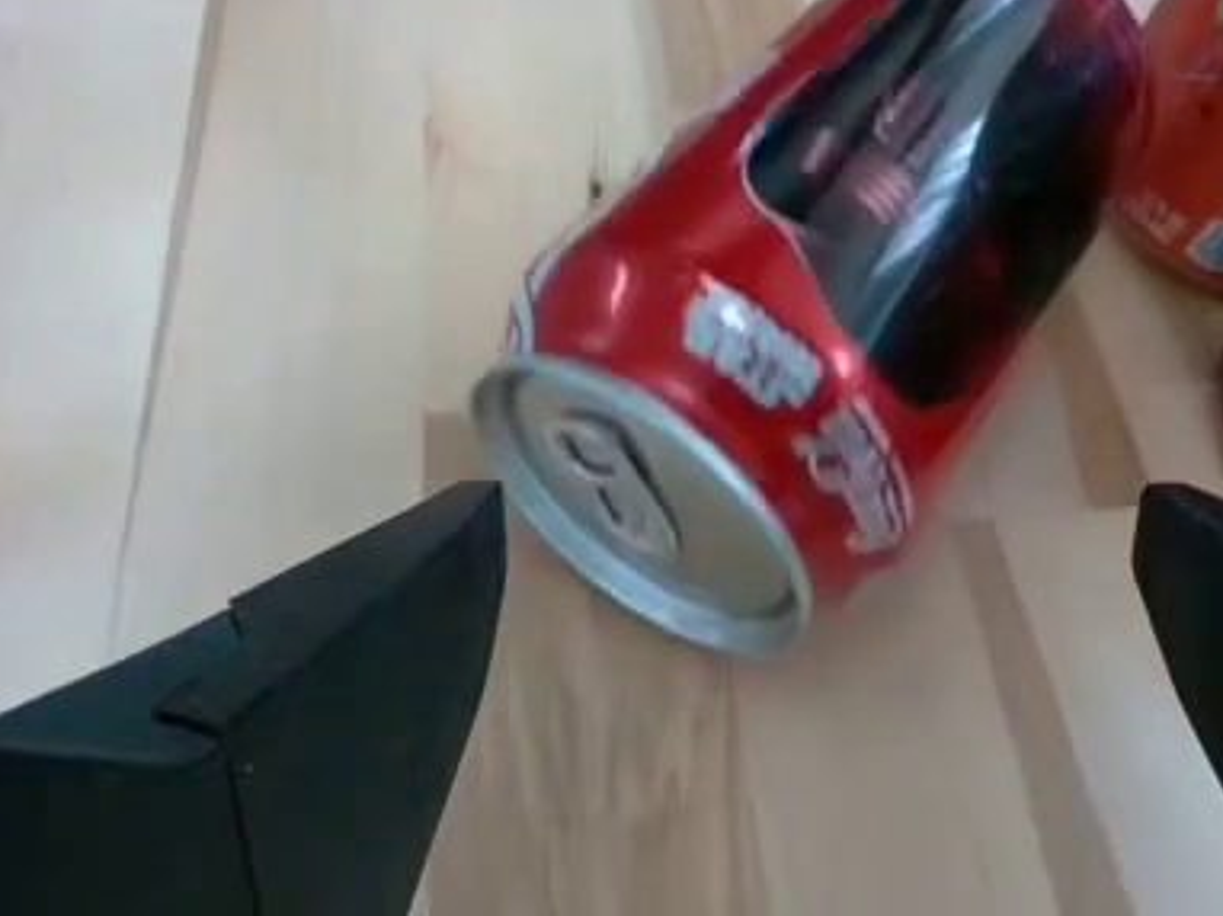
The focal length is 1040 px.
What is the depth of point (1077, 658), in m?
0.178
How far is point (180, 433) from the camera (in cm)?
16.5
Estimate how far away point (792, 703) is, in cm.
16.4
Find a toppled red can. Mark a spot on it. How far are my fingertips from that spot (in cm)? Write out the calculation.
Where the fingertips would meet: pixel (819, 529), depth ≈ 11.0 cm
Toppled red can: pixel (818, 264), depth ≈ 13.0 cm
Ahead = object depth − fingertip depth = 13.0 − 11.0 = 2.0 cm
Right of the fingertips ≈ 0.2 cm
Down from the fingertips ≈ -3.0 cm
Distance = √(ahead² + right² + down²) = √(2.0² + 0.2² + (-3.0)²) = 3.6 cm
